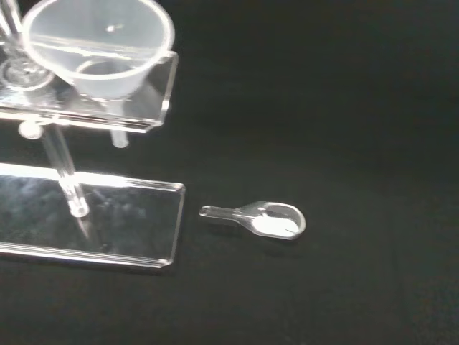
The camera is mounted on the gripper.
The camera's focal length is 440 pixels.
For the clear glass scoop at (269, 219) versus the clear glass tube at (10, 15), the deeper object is the clear glass scoop.
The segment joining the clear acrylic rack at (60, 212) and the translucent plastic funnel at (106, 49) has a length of 21 cm.
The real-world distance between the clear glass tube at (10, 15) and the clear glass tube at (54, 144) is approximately 11 cm.
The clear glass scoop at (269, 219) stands 2 cm high.
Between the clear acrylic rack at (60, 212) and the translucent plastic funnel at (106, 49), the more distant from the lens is the clear acrylic rack.
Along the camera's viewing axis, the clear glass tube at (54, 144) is 35 cm out.
